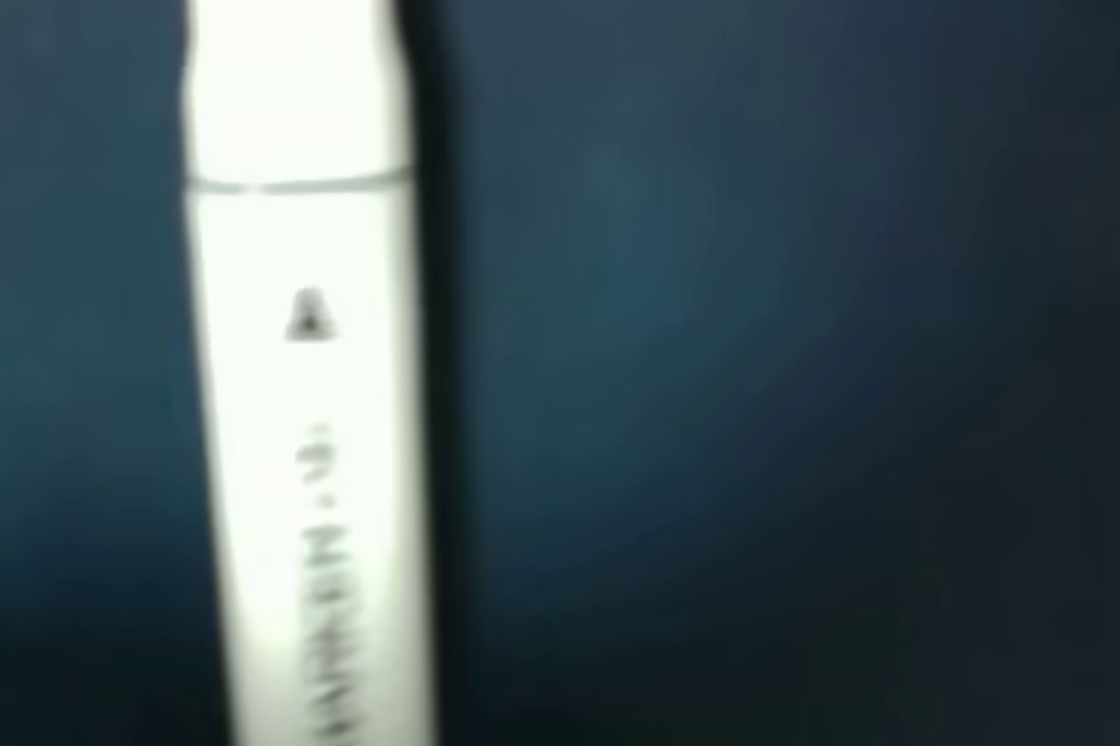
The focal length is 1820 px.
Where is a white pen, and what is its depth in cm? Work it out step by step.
Position in the image: (293, 76)
Edge pixels: (208, 454), (422, 446)
Size in the image = √((422 - 208)² + (454 - 446)²) = 214 px
Actual size ≈ 1.6 cm
Distance = focal length × actual size / size in the image = 1820 × 1.6 / 214 = 13.6 cm
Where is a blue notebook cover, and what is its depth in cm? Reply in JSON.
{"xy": [841, 46], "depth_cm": 13.8}
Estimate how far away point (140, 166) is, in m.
0.140
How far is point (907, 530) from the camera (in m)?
0.153
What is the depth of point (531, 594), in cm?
15.4
